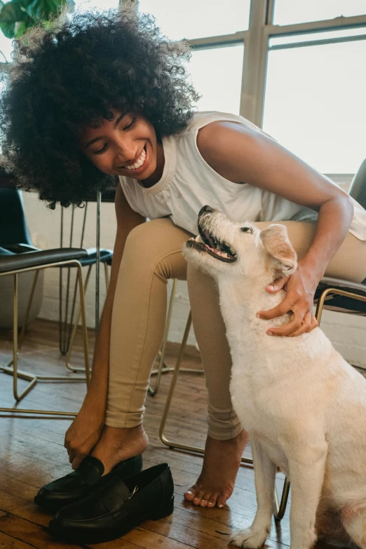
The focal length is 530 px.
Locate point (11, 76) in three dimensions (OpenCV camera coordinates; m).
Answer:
(-0.42, -0.49, 1.30)

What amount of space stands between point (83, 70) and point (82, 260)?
1087mm

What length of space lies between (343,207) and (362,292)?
0.18 metres

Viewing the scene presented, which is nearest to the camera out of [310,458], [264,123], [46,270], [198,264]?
[310,458]

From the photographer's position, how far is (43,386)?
2.11 metres

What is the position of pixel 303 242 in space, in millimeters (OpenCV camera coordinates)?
(260, -68, 1133)

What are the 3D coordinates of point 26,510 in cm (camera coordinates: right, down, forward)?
(-32, 48, 107)

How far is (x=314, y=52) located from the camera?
8.80ft

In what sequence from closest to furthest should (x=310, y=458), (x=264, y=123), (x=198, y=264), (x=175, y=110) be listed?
(x=310, y=458) → (x=198, y=264) → (x=175, y=110) → (x=264, y=123)

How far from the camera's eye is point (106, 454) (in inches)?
44.6

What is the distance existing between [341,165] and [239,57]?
2.76ft

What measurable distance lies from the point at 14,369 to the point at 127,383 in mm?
790

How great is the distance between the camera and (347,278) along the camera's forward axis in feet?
4.00

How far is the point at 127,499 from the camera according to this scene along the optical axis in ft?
3.34

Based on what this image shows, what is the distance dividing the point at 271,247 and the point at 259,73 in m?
2.18

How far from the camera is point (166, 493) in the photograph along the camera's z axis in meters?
1.07

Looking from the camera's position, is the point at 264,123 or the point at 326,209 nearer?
the point at 326,209

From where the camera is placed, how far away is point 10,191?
2.39 m

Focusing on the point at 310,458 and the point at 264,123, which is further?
the point at 264,123

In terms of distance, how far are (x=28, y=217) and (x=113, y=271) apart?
7.93ft

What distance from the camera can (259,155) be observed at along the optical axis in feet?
3.60

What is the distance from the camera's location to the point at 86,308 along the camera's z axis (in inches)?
134

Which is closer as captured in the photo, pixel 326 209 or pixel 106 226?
pixel 326 209
